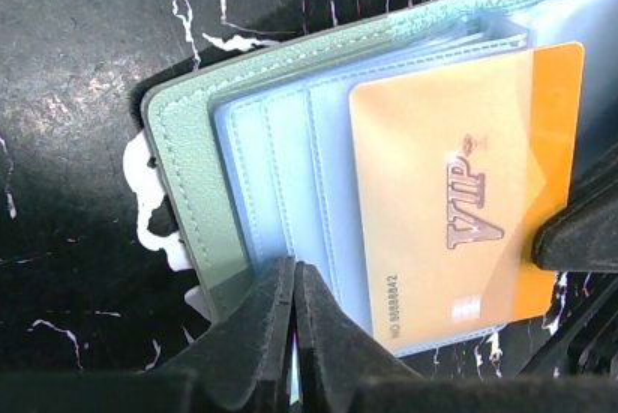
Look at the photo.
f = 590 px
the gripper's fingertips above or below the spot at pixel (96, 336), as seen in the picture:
above
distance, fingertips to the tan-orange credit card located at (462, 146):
2.1 inches
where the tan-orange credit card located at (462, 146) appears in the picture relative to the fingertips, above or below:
above
